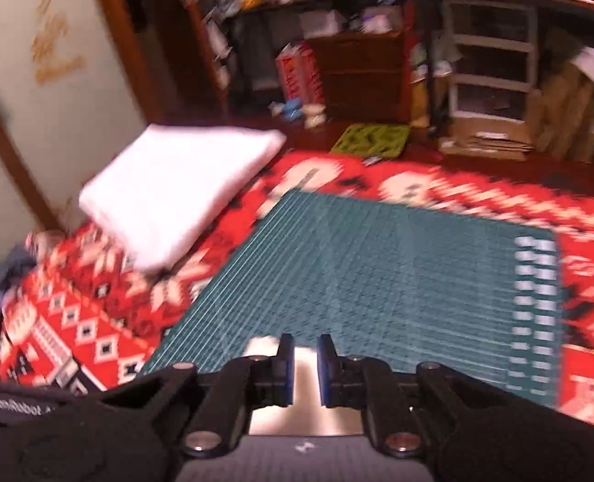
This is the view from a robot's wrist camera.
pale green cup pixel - Not found.
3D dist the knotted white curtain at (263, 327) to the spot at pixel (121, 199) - Knotted white curtain not visible.
